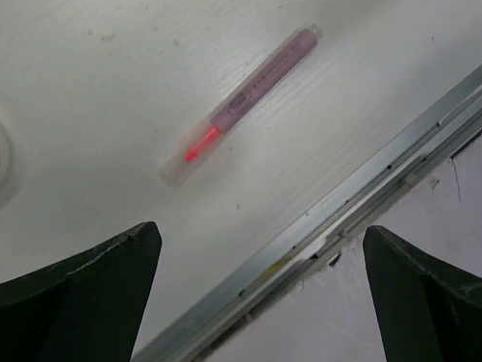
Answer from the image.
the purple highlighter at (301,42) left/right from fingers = 2.1 centimeters to the right
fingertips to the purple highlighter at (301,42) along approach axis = 12.3 centimeters
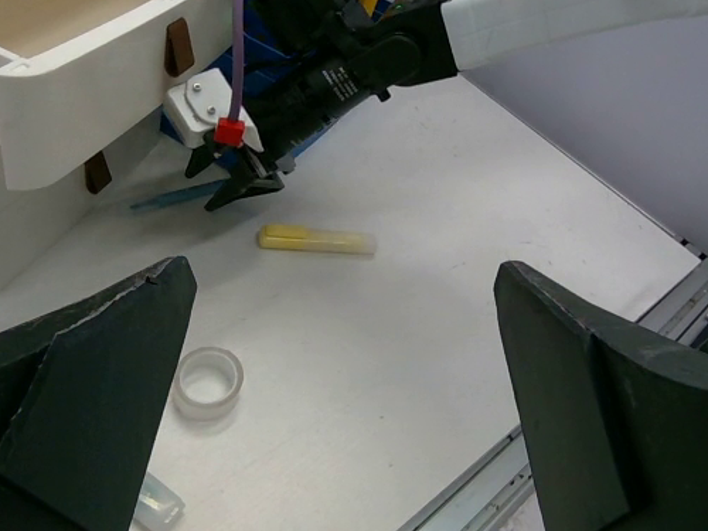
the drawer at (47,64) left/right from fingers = 15.4 centimeters to the left
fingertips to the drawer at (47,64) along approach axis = 14.8 centimeters
